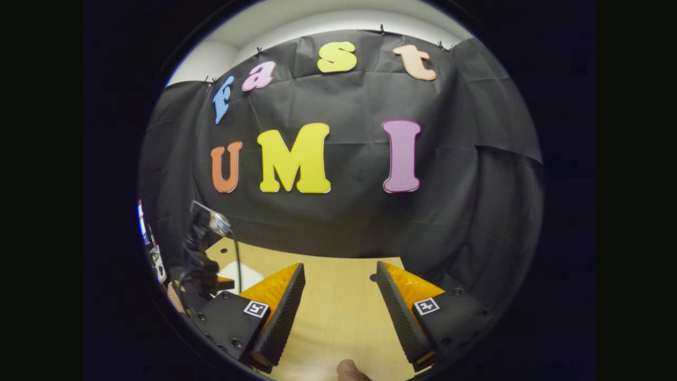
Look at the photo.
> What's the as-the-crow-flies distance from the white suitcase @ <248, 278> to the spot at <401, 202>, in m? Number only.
0.762
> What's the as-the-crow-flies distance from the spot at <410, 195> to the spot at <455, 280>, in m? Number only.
0.742
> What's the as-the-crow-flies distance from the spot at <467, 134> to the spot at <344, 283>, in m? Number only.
0.956
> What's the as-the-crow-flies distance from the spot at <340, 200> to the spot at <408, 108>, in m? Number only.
0.516
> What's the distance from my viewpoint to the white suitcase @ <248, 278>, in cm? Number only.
59.6
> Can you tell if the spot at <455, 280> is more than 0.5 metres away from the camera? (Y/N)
Y.
